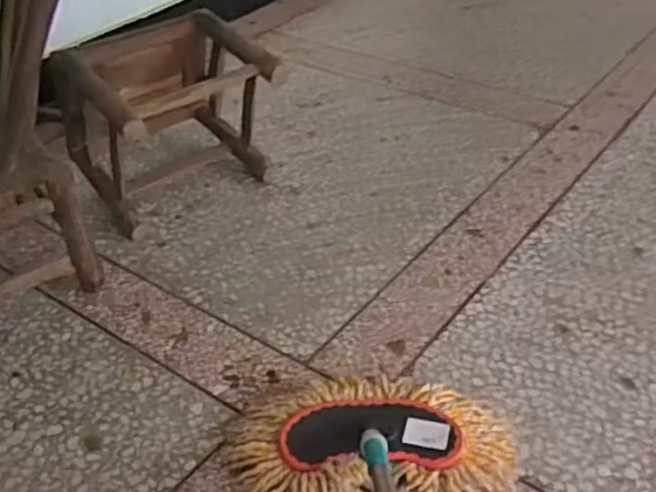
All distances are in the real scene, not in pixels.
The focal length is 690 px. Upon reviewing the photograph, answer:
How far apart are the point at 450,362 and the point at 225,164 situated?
2.731 ft

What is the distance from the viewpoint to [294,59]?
2.282 metres

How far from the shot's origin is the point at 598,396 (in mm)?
1104

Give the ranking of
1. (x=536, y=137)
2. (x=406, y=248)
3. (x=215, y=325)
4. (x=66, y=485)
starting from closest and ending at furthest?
(x=66, y=485)
(x=215, y=325)
(x=406, y=248)
(x=536, y=137)

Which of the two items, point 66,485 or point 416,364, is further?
point 416,364

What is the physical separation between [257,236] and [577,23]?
158.3cm

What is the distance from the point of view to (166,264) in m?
1.374

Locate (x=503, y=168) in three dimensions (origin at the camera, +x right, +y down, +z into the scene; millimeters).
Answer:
(403, -173, 1684)

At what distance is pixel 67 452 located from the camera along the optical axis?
0.992 meters

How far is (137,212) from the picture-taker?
150.5 cm

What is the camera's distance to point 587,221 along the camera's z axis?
1.510 metres

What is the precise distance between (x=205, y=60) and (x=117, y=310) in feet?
2.266

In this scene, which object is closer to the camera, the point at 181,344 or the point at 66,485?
the point at 66,485

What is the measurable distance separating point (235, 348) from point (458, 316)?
15.82 inches

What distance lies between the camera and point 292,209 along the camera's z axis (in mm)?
1538

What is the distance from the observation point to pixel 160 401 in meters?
1.075

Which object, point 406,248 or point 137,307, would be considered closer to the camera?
point 137,307

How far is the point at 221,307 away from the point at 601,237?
0.782m

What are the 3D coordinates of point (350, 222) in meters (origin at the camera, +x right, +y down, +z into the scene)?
(0.043, -0.045, 1.489)

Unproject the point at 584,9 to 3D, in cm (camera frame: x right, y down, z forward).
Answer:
(88.7, -81.4, 262.8)

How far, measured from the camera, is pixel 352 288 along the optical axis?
4.311ft

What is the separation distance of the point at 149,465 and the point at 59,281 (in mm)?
503

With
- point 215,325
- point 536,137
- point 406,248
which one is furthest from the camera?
point 536,137
